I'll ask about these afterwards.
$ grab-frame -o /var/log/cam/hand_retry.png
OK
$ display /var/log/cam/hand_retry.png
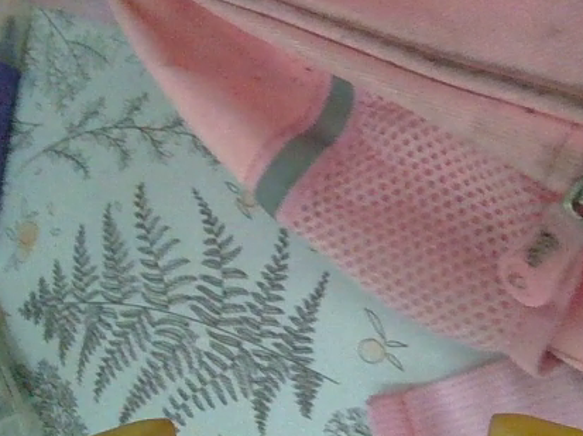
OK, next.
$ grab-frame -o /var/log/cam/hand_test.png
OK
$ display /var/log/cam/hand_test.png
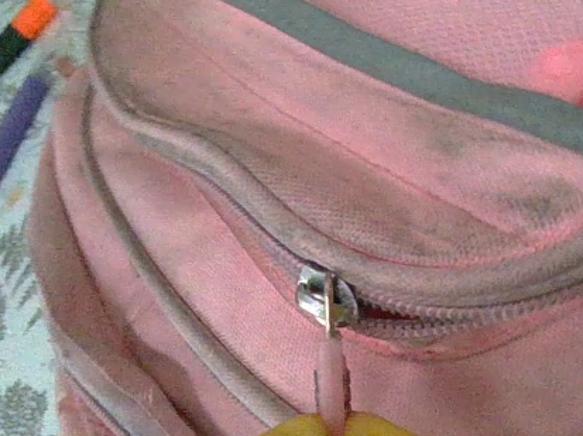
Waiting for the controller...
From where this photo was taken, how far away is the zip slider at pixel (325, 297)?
10.1 cm

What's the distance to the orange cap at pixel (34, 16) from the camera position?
44.8 cm

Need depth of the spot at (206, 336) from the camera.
13.6 cm

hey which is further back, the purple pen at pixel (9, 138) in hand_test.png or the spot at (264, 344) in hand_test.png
The purple pen at pixel (9, 138) in hand_test.png

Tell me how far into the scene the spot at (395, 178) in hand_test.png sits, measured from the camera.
11.0 cm

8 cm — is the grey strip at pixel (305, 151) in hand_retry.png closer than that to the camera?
No

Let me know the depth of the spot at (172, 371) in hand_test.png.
14.6 cm

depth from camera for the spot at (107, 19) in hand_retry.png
26.6 cm

